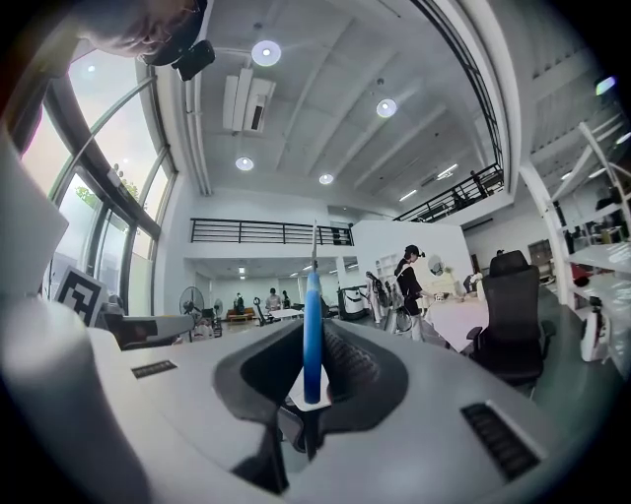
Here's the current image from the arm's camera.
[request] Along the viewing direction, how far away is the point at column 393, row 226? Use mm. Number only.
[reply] 4296
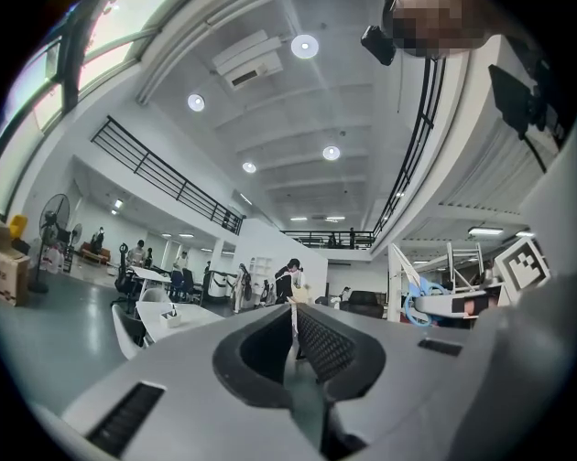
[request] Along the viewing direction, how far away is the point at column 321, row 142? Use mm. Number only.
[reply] 4529
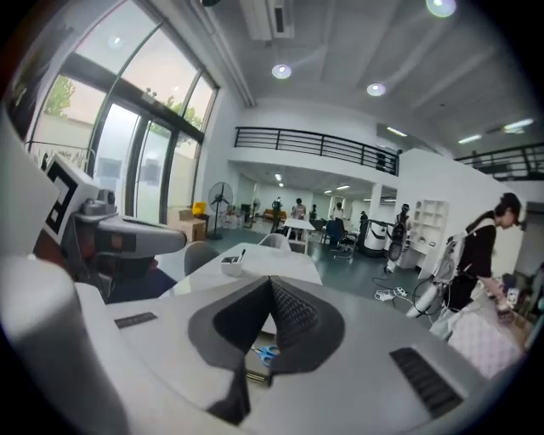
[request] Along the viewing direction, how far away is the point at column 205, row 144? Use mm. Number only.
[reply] 2962
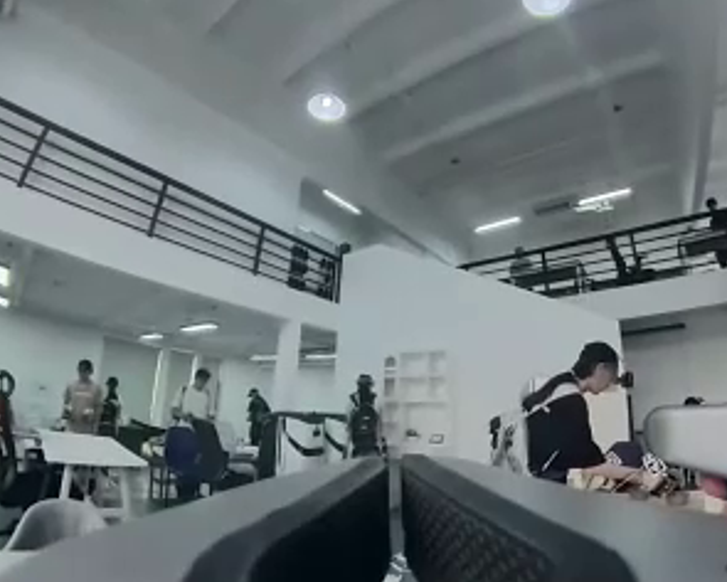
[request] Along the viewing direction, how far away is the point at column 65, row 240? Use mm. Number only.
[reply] 3042
